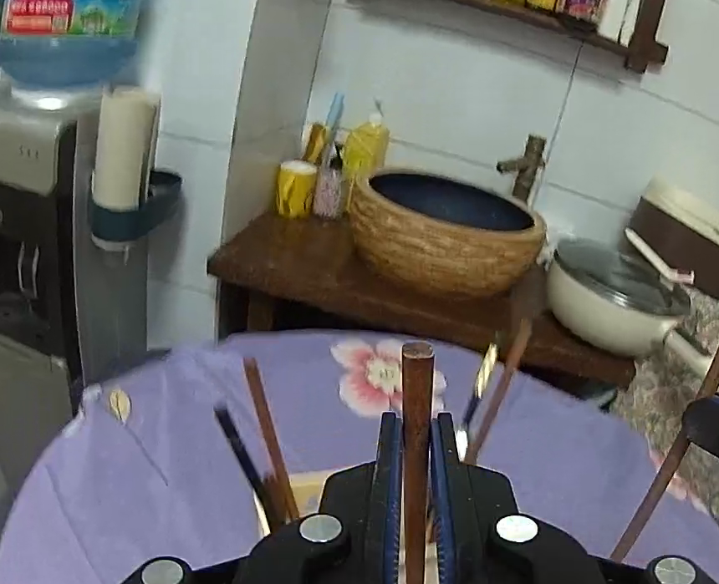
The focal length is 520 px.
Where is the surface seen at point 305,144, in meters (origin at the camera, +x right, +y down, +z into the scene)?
(-0.137, -0.361, 1.230)

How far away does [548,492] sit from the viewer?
518 millimetres

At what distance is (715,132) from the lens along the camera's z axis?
1.004 m

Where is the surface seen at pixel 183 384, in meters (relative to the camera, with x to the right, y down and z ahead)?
(-0.206, 0.106, 0.567)

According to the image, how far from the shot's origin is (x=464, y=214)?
1.099 metres

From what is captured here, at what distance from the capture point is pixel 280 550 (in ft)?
0.242

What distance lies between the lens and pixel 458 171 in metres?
1.195

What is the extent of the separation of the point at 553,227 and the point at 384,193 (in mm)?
456

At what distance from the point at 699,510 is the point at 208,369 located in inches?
25.21

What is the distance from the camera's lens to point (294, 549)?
0.242ft

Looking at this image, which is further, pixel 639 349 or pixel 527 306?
pixel 527 306

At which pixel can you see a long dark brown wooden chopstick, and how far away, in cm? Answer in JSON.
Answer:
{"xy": [414, 509], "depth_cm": 11.8}

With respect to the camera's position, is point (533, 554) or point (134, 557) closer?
point (533, 554)

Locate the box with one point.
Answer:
(313, 479)

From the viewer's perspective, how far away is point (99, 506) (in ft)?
1.311

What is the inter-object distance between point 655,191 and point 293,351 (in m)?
0.850

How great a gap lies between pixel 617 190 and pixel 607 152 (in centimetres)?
9.9

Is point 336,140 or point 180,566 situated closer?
point 180,566

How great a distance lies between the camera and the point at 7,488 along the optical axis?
3.322 ft
